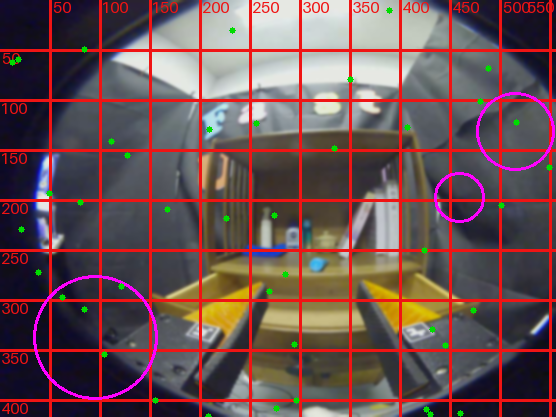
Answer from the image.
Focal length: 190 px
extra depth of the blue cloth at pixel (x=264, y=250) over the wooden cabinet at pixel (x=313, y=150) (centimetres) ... 8.3
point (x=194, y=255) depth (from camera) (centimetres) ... 117.1
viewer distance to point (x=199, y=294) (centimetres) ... 34.0
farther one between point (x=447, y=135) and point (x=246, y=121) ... point (x=246, y=121)
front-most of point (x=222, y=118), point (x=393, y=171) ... point (x=393, y=171)
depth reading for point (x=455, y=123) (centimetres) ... 48.6
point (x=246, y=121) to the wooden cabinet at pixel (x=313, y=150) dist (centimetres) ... 102.4
